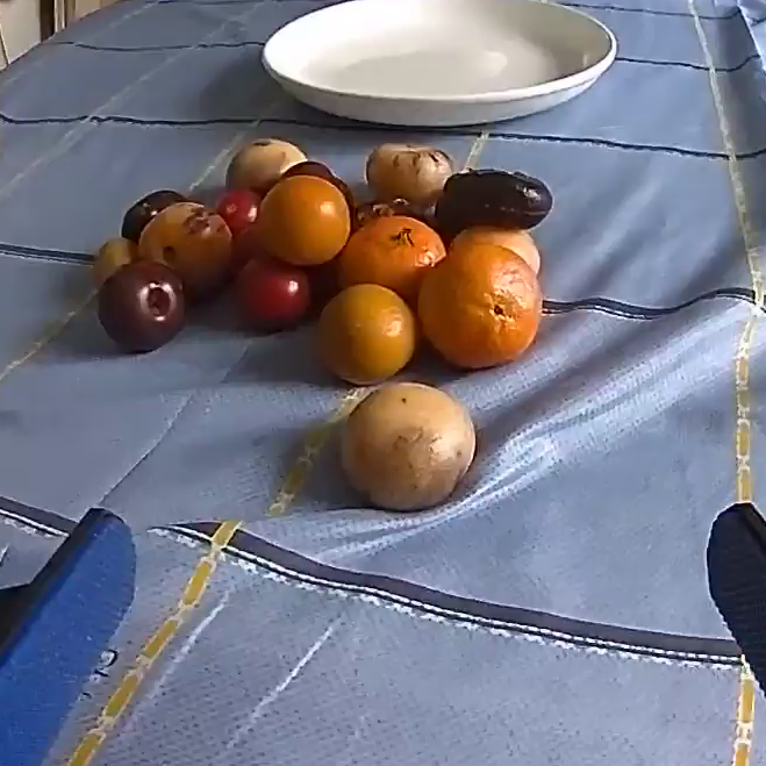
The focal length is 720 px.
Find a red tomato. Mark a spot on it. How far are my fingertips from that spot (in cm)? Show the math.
Where the fingertips would meet: pixel (431, 509), depth ~ 12.9 cm
Red tomato: pixel (274, 293), depth ~ 28.8 cm
Forward = object depth - fingertip depth = 28.8 - 12.9 = 15.9 cm
Right of the fingertips ~ -6.3 cm
Down from the fingertips ~ -4.4 cm
Distance = sqrt(forward**2 + right**2 + down**2) = sqrt(15.9**2 + (-6.3)**2 + (-4.4)**2) = 17.7 cm
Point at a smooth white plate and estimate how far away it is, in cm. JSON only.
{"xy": [403, 57], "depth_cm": 52.5}
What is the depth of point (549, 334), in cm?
27.9
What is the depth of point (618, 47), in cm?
55.2
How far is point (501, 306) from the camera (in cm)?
26.1
